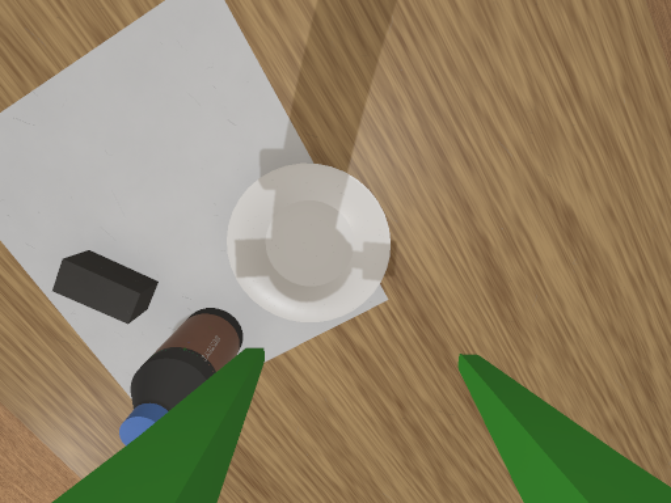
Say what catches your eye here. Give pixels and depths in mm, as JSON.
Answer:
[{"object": "plate", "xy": [308, 242], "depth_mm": 326}, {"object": "bottle", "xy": [181, 367], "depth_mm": 253}, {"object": "block", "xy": [105, 286], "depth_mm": 305}]

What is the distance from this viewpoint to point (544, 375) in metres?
0.370

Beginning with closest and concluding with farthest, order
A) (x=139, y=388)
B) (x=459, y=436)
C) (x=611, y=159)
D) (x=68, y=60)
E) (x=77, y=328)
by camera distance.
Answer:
1. (x=139, y=388)
2. (x=68, y=60)
3. (x=611, y=159)
4. (x=77, y=328)
5. (x=459, y=436)

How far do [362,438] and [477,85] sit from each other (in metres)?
0.397

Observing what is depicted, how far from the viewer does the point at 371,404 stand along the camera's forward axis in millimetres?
379

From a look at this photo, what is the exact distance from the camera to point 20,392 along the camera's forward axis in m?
0.372

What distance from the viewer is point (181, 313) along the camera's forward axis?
0.349m

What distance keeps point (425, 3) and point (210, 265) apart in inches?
12.24

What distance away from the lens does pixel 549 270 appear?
339mm

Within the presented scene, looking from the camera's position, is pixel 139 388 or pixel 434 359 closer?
pixel 139 388

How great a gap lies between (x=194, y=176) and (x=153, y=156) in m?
0.041

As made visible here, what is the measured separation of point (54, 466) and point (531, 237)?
1694 millimetres

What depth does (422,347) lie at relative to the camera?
0.361 metres

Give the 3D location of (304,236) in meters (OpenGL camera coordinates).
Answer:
(-0.031, 0.015, -0.325)

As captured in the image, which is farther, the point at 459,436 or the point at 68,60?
the point at 459,436

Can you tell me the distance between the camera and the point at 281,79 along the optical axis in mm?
293

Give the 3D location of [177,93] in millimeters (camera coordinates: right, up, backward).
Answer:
(-143, 143, -296)

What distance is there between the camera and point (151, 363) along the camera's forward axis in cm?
25.4
